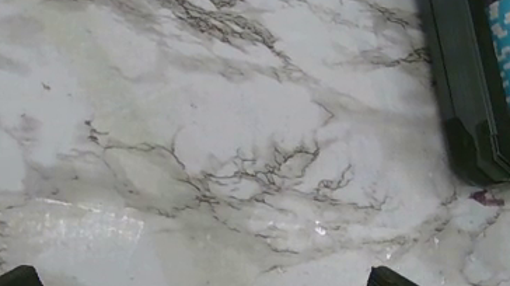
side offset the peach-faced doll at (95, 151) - peach-faced doll not visible
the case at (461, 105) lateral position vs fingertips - right: 16 cm
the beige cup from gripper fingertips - can't see any beige cup
